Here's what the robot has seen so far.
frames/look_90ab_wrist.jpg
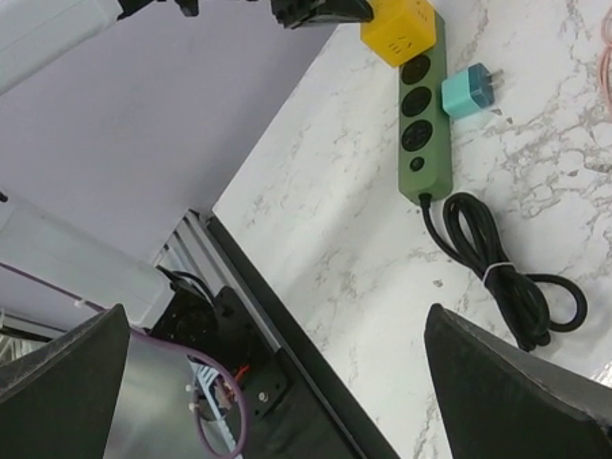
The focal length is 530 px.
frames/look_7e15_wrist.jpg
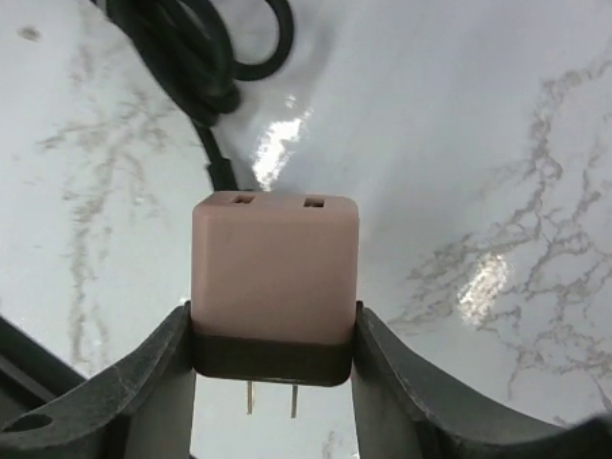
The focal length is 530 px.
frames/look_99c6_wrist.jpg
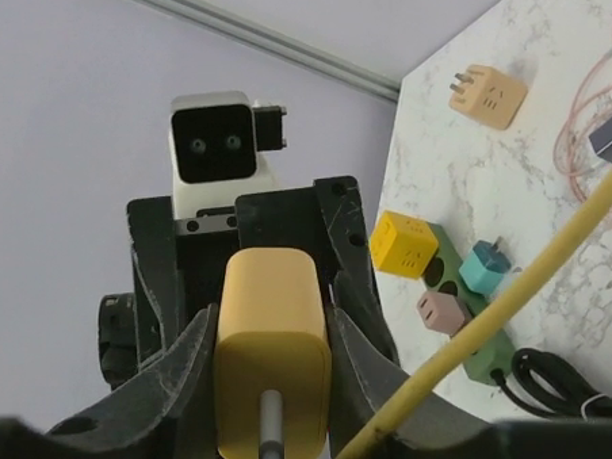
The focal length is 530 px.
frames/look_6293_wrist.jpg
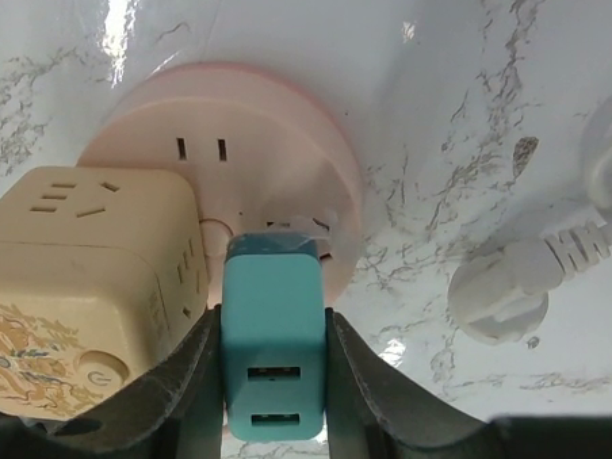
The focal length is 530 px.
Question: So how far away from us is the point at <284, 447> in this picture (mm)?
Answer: 298

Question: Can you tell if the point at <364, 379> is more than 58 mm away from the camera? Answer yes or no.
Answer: Yes.

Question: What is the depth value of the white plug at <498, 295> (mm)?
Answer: 183

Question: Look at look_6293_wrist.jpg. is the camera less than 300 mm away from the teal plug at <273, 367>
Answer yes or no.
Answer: Yes.

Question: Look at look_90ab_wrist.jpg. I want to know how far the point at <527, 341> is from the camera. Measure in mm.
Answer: 405

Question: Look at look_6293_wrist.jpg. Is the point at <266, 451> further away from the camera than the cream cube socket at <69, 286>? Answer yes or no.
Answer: Yes.

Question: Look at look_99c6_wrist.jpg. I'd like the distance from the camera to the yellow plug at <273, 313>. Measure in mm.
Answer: 122

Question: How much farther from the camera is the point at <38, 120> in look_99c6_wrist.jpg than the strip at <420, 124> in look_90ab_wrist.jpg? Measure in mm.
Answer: 218

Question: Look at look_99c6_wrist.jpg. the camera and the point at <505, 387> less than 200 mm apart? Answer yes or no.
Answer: No.

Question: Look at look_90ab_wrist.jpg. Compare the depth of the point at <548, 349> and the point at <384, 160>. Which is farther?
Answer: point at <384, 160>

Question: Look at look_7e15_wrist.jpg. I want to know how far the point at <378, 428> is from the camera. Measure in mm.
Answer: 103

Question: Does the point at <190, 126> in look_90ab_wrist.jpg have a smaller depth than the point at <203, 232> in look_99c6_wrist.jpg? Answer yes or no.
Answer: No.

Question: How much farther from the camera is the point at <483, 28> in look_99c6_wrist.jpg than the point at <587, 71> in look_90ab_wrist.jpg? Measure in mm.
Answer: 276

